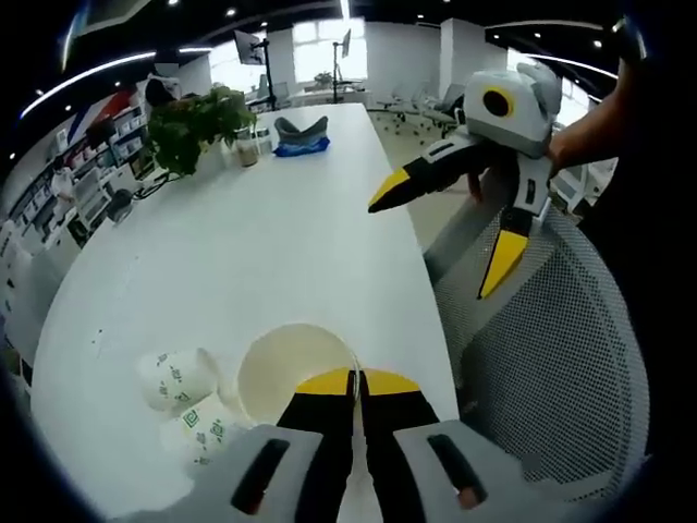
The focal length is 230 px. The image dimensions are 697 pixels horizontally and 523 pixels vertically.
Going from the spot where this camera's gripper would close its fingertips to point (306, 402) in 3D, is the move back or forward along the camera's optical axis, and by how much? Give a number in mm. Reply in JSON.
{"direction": "back", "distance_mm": 47}

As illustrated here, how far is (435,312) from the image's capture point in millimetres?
272

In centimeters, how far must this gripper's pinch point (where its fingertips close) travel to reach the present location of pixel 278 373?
4.7

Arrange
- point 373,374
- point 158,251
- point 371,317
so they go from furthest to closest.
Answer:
point 158,251 > point 371,317 > point 373,374

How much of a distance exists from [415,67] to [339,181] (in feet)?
17.744

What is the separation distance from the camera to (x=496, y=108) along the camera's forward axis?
125mm

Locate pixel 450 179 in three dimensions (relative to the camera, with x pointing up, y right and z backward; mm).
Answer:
(79, 93, -199)

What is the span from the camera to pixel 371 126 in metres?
0.884

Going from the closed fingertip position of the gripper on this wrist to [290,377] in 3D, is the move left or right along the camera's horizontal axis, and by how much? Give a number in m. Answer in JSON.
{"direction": "left", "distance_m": 0.037}

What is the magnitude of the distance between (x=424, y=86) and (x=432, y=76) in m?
0.356

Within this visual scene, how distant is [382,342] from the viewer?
9.77 inches

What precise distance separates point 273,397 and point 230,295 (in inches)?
8.74

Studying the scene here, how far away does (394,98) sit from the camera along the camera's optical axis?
4.133 meters

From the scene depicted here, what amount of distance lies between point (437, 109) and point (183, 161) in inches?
147.35

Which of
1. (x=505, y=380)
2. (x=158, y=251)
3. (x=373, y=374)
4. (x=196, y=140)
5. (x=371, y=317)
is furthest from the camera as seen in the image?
(x=196, y=140)

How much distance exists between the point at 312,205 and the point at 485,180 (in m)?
0.322

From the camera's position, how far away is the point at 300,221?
40.6 centimetres

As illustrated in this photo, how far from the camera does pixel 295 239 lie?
373 millimetres

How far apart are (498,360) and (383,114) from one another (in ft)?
17.273

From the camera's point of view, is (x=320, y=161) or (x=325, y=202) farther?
(x=320, y=161)

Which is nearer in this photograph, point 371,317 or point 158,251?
point 371,317

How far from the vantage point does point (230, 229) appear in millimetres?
402

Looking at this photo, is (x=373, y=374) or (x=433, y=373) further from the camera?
(x=433, y=373)

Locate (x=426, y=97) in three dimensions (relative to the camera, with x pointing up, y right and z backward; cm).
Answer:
(328.2, 146.5, -362.2)

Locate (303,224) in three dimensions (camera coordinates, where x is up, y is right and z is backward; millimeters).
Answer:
(63, -89, -400)

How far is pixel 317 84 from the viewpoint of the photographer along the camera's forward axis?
10.538 ft

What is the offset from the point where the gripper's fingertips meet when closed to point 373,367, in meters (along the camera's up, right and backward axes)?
(-0.064, 0.023, -0.104)
